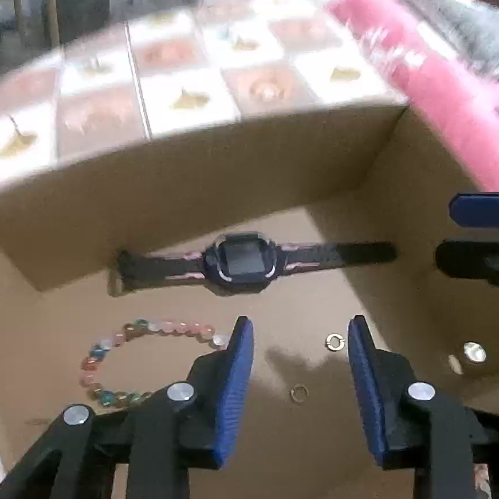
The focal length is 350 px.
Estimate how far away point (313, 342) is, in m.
0.249
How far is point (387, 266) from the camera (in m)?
0.300
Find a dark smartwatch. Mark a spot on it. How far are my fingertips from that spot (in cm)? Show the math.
Where the fingertips would meet: at (301, 333), depth ≈ 13.1 cm
Dark smartwatch: at (243, 262), depth ≈ 24.9 cm
Ahead = object depth - fingertip depth = 24.9 - 13.1 = 11.8 cm
Right of the fingertips ≈ -4.2 cm
Down from the fingertips ≈ -2.0 cm
Distance = √(ahead² + right² + down²) = √(11.8² + (-4.2)² + (-2.0)²) = 12.7 cm
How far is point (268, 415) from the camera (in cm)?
21.3
